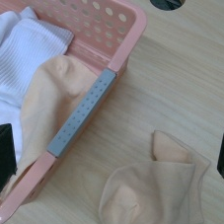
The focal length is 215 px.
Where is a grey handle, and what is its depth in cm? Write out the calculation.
Location: (81, 114)
Edge pixels: (52, 154), (113, 71)
Size in pixels = √((113 - 52)² + (154 - 71)²) = 103 px
True size ≈ 7.9 cm
Depth = focal length · true size / size in pixels = 215 · 7.9 / 103 = 16.5 cm
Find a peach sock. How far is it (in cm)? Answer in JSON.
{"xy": [52, 93], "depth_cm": 21.1}
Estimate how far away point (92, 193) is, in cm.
22.2
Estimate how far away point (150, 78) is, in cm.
25.8
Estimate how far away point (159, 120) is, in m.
0.241
